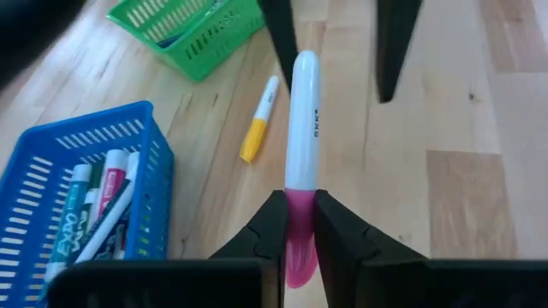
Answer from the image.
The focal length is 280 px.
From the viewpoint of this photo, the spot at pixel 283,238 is 7 centimeters away.
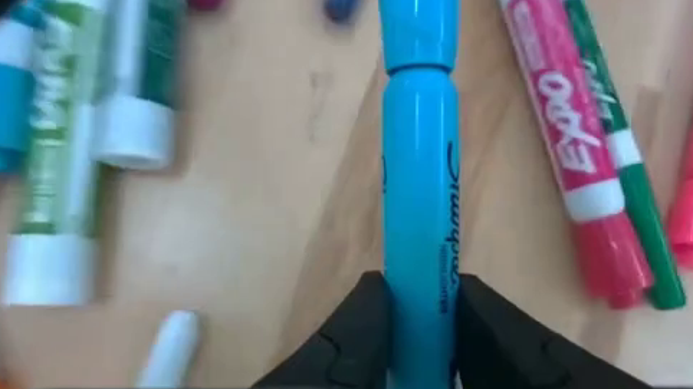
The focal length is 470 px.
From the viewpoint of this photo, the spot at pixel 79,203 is 13 centimeters away.
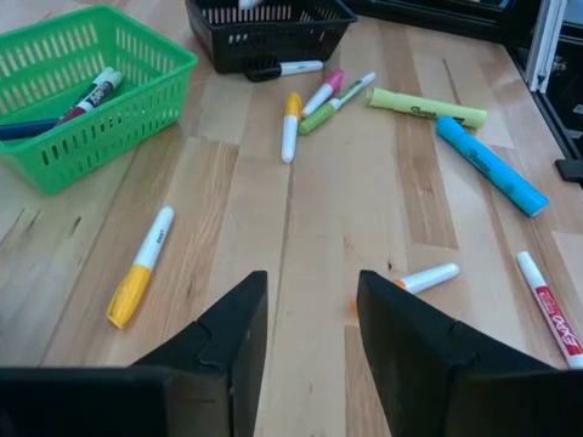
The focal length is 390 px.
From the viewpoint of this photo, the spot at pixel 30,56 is 30 centimeters away.
